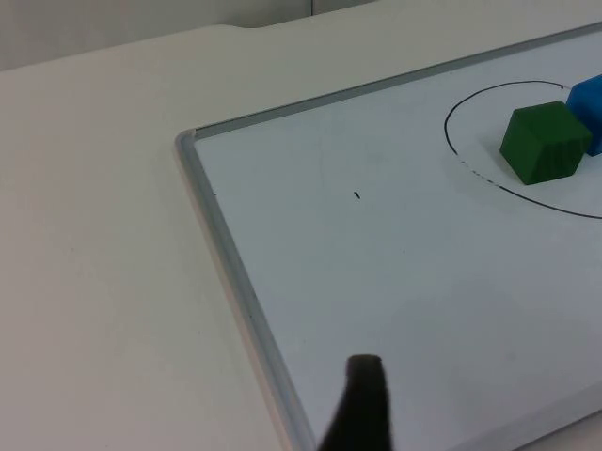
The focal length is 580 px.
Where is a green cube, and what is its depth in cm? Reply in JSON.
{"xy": [546, 143], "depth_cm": 49.2}
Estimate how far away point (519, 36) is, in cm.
70.3
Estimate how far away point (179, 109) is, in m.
0.620
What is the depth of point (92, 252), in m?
0.489
